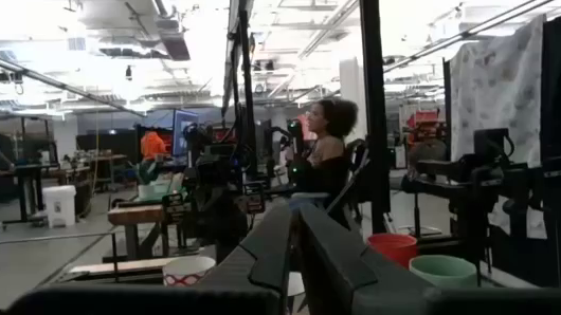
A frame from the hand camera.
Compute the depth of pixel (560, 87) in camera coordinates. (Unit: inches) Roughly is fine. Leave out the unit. 79
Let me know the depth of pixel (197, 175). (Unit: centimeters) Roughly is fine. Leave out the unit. 64
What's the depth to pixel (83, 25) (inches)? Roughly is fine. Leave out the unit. 174
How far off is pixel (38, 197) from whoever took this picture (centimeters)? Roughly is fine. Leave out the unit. 495
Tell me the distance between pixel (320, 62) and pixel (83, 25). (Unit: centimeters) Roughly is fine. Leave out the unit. 335
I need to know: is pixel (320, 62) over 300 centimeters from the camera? Yes
